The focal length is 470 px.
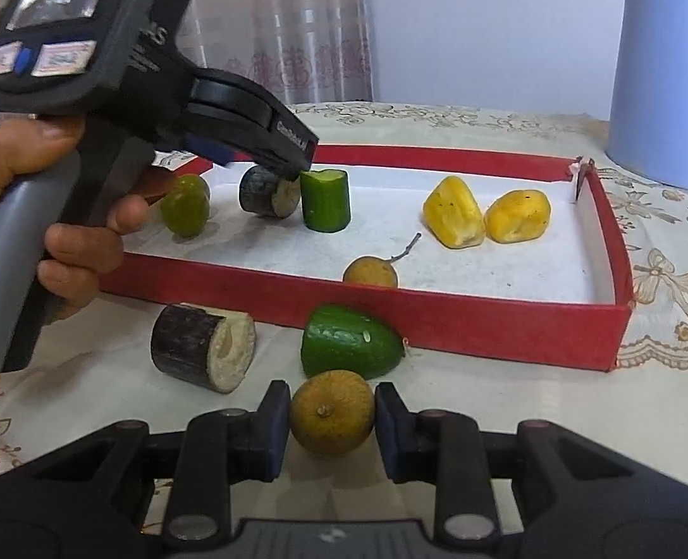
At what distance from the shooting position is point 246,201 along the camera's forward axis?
12.07 inches

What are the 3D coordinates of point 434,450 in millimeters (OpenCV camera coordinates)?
(19, 35, 91)

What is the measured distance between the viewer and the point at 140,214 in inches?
6.94

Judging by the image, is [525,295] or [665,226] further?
[665,226]

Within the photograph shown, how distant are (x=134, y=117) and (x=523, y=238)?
0.754 feet

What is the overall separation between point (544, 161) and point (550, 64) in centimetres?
91.4

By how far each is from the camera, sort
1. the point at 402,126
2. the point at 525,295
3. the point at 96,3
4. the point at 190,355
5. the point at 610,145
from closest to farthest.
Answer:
the point at 96,3 < the point at 190,355 < the point at 525,295 < the point at 610,145 < the point at 402,126

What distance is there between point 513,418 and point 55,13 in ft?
0.73

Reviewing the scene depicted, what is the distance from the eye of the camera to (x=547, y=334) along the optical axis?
7.07 inches

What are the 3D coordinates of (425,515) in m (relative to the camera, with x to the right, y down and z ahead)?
(0.027, 0.076, 0.137)

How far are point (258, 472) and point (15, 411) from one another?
6.63 inches

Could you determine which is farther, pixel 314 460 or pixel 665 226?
pixel 665 226

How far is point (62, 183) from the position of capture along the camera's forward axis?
0.467 ft

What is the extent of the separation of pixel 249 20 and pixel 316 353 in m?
1.15

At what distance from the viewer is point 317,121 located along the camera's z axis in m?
0.58

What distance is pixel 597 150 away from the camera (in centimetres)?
45.0

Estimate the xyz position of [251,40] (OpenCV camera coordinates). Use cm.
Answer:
(-23.5, -61.4, 108.7)

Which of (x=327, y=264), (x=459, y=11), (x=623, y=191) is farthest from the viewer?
(x=459, y=11)

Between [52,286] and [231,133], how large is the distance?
91 millimetres

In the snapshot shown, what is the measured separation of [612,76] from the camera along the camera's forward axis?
0.94 meters

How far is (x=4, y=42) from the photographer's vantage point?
12.6 cm

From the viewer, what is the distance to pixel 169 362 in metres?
0.19

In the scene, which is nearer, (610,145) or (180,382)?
(180,382)
